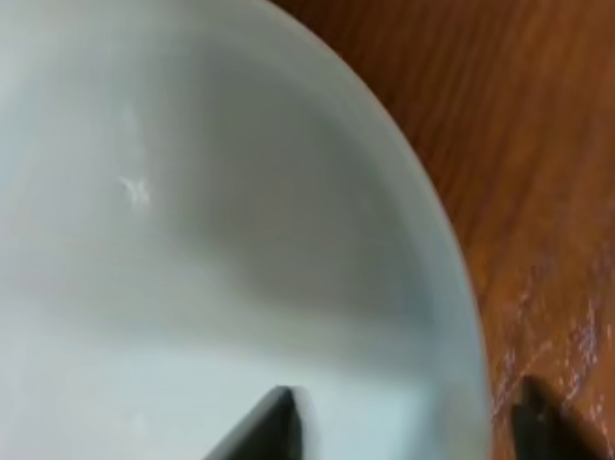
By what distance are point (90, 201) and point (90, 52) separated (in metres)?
0.040

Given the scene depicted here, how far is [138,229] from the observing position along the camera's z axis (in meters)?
0.174

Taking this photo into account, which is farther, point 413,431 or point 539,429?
point 413,431

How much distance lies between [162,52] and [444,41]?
2.86 inches

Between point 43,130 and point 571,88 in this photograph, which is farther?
point 43,130

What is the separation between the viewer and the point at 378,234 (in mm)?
152

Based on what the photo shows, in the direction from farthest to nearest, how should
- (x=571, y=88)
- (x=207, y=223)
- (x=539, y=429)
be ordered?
(x=207, y=223), (x=571, y=88), (x=539, y=429)

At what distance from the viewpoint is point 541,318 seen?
5.78 inches

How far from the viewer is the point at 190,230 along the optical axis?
16.9cm

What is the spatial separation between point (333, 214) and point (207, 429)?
0.235 feet

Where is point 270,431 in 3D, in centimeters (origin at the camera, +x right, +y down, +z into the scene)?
(-0.4, 2.5, 7.8)

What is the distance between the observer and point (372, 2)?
15.1 centimetres

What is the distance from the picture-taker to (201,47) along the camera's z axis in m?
0.157

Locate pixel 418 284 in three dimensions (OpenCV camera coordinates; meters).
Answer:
(0.028, 0.014, 0.150)

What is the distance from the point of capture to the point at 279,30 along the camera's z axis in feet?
0.486

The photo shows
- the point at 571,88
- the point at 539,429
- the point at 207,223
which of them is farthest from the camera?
the point at 207,223

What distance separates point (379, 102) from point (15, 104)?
10.1 cm

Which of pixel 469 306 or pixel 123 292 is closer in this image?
pixel 469 306

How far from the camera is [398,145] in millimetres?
148

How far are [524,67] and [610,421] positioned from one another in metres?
0.092

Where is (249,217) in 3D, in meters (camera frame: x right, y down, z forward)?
(-0.014, -0.003, 0.163)

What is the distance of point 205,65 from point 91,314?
7.8 centimetres

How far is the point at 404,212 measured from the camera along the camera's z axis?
14.9 centimetres
